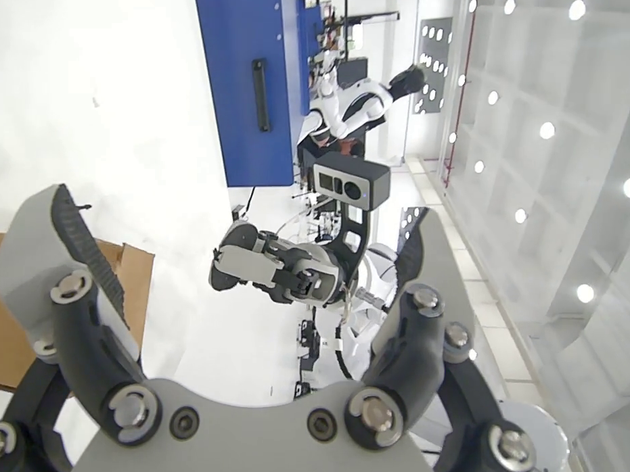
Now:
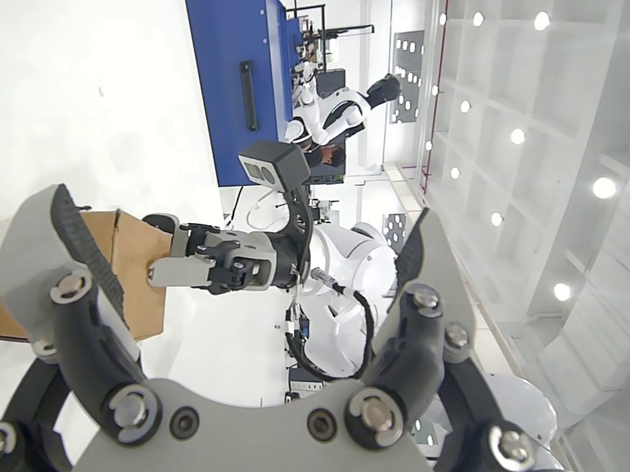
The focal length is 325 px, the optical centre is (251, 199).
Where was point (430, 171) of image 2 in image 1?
[453, 164]
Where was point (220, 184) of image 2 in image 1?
[229, 184]
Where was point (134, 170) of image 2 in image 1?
[135, 179]
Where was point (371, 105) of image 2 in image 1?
[394, 97]
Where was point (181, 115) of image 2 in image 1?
[188, 117]
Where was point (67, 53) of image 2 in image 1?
[61, 63]
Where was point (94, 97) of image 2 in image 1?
[92, 107]
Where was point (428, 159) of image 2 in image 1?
[452, 151]
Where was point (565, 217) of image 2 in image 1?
[593, 217]
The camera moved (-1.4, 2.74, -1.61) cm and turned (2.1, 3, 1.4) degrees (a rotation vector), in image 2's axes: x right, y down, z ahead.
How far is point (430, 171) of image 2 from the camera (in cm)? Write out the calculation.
Match in image 1: (453, 164)
Lens distortion: small
Without the rotation = (453, 164) rotated by (-2.1, -3, -1.4) degrees = (429, 172)
Disparity in x = 429 - 430 = -1 px, too small to triangulate
Depth by eye ≈ 730.2 cm
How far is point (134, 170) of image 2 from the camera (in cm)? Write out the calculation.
Match in image 1: (135, 179)
Lens distortion: small
Without the rotation = (135, 179) rotated by (-2.1, -3, -1.4) degrees = (115, 194)
Disparity in y = 194 - 170 = 24 px
Pixels from centre = 194 - 199 = -5 px
Depth = (focal length · move down - pixels from centre · move ahead) / disparity = (325 · 2.74 - (-5) · (-1.61)) / 24 = (890.5 - 8.05) / 24 = 882.45 / 24 = 36.8 cm
